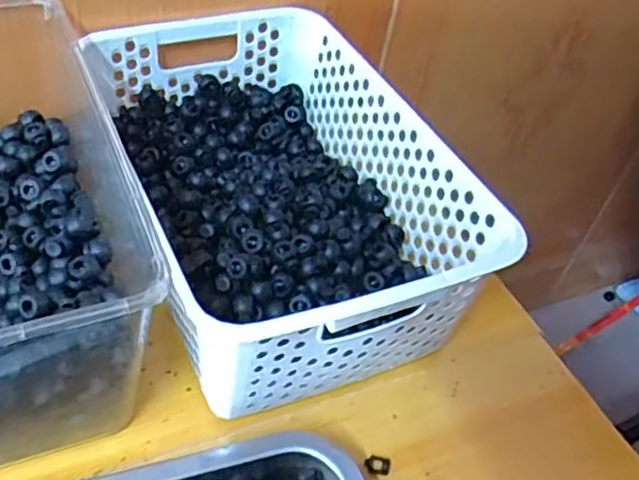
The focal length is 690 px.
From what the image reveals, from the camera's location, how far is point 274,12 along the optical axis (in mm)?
556

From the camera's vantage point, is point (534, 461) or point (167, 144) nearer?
point (534, 461)

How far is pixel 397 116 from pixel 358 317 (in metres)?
0.191

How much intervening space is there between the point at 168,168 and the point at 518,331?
286 mm

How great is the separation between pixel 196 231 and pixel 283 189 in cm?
7.2

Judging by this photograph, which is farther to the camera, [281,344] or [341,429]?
[341,429]

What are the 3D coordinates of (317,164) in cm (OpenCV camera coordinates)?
(-0.2, -5.9, 54.1)

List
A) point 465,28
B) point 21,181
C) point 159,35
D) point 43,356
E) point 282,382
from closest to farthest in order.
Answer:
point 43,356, point 282,382, point 21,181, point 159,35, point 465,28

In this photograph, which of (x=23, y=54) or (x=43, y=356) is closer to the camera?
(x=43, y=356)

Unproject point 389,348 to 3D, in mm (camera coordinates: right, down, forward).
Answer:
(43, 67, 430)

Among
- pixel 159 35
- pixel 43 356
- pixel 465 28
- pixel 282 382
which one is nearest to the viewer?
pixel 43 356

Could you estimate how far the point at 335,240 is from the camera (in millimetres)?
469

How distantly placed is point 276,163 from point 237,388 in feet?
0.693

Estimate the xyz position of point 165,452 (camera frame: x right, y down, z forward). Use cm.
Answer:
(-9.4, 12.9, 41.0)

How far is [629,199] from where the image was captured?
1152 mm

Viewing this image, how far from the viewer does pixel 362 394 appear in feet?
1.503

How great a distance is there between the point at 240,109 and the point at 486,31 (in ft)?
0.862

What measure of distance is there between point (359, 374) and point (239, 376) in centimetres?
9.0

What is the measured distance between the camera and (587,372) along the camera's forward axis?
1.288 meters

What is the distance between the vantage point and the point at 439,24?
0.658 meters

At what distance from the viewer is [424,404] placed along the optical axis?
0.457 meters

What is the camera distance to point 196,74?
22.18 inches

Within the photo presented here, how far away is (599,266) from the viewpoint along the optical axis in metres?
1.234
